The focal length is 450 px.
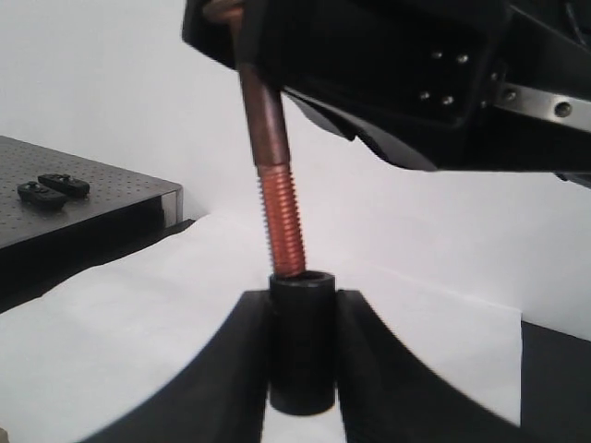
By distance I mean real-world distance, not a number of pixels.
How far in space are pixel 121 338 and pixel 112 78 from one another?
55.9 cm

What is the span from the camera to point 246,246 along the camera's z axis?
2.597ft

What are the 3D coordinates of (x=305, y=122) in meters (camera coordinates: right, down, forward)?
(0.015, -0.132, 0.753)

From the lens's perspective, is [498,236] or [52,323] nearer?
[52,323]

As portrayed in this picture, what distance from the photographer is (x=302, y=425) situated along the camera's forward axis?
1.444 ft

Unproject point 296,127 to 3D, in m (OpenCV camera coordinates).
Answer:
(0.001, -0.124, 0.763)

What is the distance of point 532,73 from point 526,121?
13 millimetres

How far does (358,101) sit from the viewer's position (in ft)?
0.376

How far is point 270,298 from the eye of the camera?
11.2 centimetres

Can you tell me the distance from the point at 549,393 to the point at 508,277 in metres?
0.191

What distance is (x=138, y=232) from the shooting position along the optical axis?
828 mm

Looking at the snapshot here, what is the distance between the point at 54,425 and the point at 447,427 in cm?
45.7

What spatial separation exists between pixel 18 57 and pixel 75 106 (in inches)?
6.98

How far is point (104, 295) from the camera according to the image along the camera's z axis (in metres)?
0.611

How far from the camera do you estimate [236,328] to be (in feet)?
0.309

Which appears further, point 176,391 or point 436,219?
point 436,219

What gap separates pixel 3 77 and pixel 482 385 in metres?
1.111

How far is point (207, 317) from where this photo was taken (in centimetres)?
58.8

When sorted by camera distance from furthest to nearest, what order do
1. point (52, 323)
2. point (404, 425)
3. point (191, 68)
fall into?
1. point (191, 68)
2. point (52, 323)
3. point (404, 425)

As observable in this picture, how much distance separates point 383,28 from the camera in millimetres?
107

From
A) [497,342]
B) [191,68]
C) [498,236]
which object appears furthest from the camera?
[191,68]

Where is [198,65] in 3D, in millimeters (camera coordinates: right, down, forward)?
(-173, -239, 806)

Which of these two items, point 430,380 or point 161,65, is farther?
point 161,65
